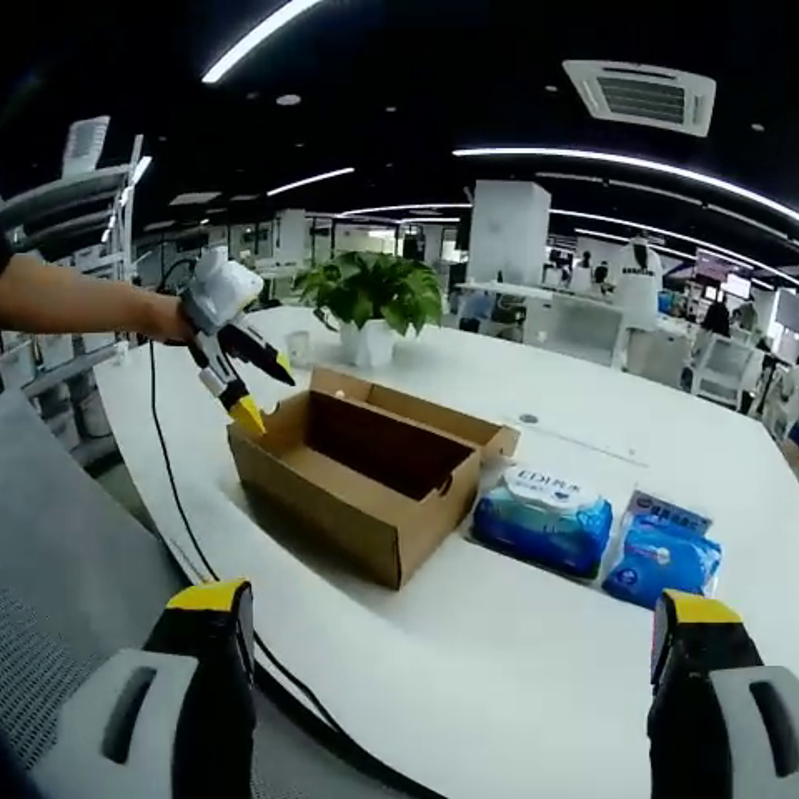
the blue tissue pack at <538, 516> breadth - 98 mm
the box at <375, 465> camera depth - 475 mm
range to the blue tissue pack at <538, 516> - 349 mm
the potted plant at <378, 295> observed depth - 762 mm
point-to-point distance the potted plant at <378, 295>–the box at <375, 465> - 465 mm
